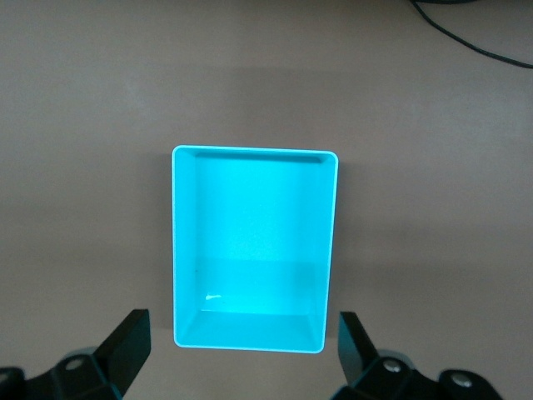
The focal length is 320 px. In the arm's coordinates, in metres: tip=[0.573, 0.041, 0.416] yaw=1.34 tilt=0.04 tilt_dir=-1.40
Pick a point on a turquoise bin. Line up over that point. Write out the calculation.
Turquoise bin: pixel (254, 208)
Going straight down, the gripper lands at: (268, 205)
Gap right in the picture ≈ -0.024 m
Gap up in the picture ≈ -0.005 m
Picture right, in the arm's axes = (cos(yaw), sin(yaw)) = (cos(1.34), sin(1.34)) = (0.229, 0.973)
Picture up, in the arm's axes = (-sin(yaw), cos(yaw)) = (-0.973, 0.229)
Move = gap right * picture right + gap up * picture up = -0.024 * (0.229, 0.973) + (-0.005) * (-0.973, 0.229) = (-0.001, -0.024) m
New position = tip + move = (0.573, 0.041) + (-0.001, -0.024) = (0.572, 0.017) m
Length of the move = sqrt((-0.001)^2 + (-0.024)^2) = 0.024 m
Lined up before the move (within 0.02 m)? 0.024 >= 0.02, so no
